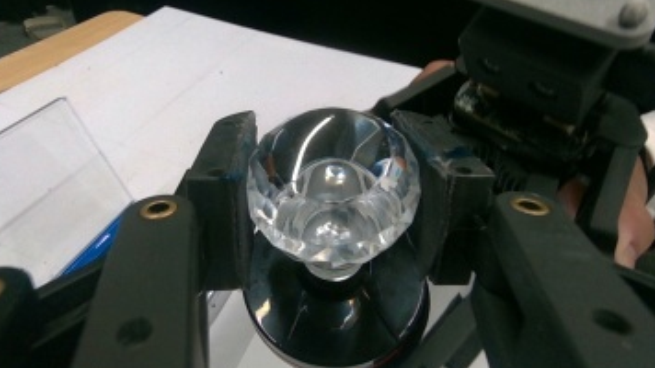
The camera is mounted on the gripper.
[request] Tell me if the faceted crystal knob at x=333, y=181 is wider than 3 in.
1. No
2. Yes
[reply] 1
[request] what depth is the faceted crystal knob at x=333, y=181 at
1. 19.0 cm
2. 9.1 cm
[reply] 2
